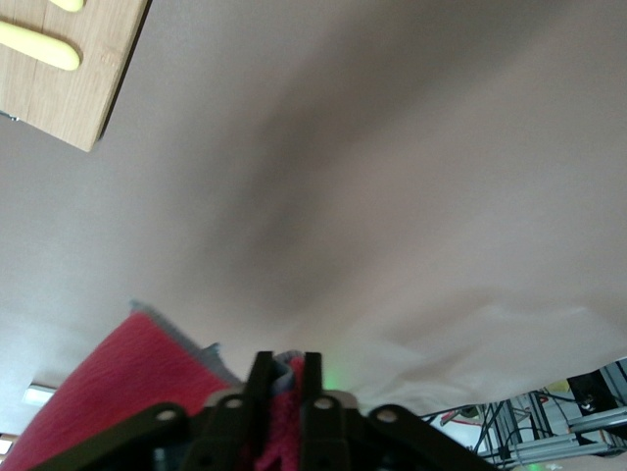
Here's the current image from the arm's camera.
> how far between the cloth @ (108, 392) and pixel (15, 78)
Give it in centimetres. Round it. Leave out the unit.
30
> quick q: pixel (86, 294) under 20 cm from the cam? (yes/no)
No
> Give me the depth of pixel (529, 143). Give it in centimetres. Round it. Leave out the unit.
36
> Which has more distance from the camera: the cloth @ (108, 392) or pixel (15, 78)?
pixel (15, 78)
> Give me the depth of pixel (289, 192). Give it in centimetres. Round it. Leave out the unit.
41
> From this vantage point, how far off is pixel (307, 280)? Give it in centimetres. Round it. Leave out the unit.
52
